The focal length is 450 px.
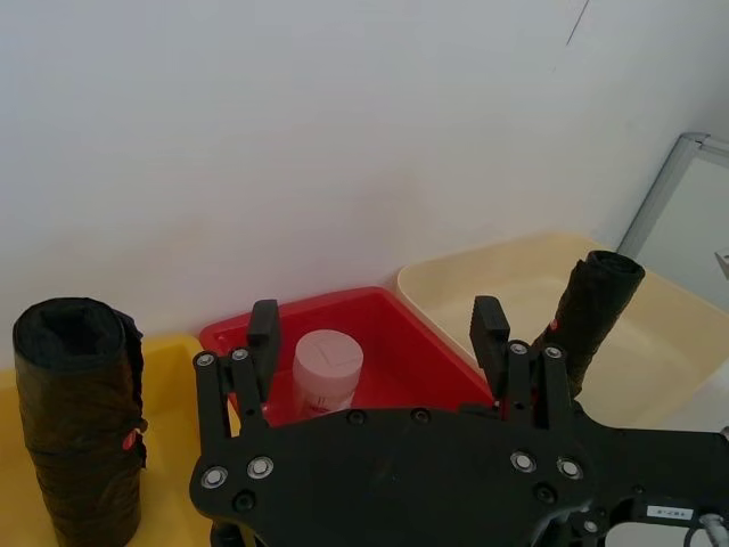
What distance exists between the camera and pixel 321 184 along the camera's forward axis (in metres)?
0.354

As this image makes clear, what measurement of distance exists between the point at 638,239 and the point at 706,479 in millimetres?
767

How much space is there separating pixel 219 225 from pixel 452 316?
34.8cm

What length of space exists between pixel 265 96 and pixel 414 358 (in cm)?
26.0

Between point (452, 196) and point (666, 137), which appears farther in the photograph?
point (666, 137)

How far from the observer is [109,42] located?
0.220 meters

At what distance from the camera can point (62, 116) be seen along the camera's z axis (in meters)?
0.222

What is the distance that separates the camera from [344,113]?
0.332 metres

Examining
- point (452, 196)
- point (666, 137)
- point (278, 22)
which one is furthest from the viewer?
point (666, 137)

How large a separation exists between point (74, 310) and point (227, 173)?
0.133m

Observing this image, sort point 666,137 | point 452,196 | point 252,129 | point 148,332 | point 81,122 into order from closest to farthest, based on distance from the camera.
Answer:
point 81,122 → point 252,129 → point 148,332 → point 452,196 → point 666,137

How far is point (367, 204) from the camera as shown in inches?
15.69

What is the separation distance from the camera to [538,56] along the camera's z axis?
422mm

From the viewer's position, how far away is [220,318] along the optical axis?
1.182 feet

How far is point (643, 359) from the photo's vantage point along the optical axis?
572 millimetres

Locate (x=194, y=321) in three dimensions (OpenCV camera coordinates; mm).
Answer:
(-129, 36, 342)

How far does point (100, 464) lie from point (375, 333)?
284mm

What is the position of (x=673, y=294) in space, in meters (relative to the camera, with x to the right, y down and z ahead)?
(0.391, 0.025, 0.560)

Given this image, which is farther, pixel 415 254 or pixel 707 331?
pixel 707 331

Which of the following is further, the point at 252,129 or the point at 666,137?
the point at 666,137

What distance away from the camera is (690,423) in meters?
0.527

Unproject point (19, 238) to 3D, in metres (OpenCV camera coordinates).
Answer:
(-0.184, -0.019, 0.237)

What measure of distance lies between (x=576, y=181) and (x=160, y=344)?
0.564 meters
